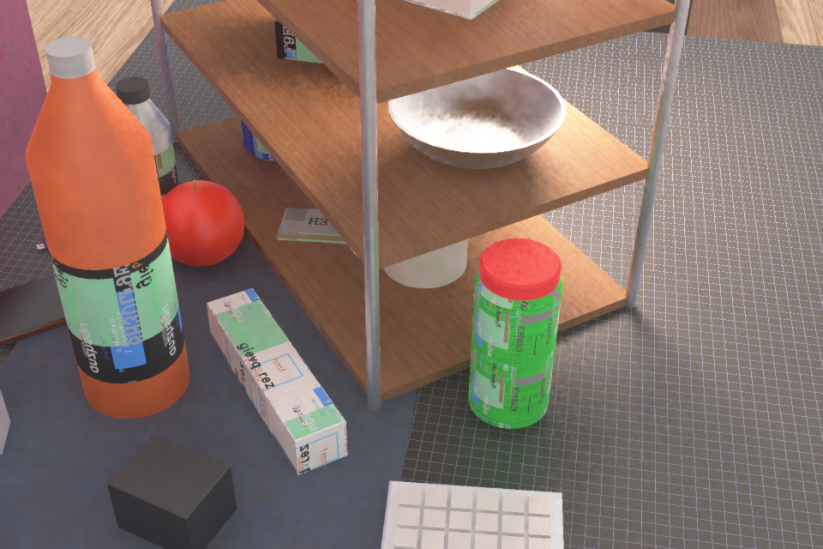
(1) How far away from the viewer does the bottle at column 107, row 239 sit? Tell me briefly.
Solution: 77.7 centimetres.
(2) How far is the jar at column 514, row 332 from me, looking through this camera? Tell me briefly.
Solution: 81.2 centimetres from the camera.
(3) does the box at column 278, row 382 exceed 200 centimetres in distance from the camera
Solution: No
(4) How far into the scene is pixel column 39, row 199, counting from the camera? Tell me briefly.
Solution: Looks like 77.0 centimetres.
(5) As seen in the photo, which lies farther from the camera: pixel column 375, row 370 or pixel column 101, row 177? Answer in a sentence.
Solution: It's pixel column 375, row 370.
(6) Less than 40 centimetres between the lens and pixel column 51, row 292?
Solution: No
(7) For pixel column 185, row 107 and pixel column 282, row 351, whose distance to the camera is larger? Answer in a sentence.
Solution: Pixel column 185, row 107 is further away.
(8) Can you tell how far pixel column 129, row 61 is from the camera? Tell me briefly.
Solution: Depth: 137.4 centimetres.
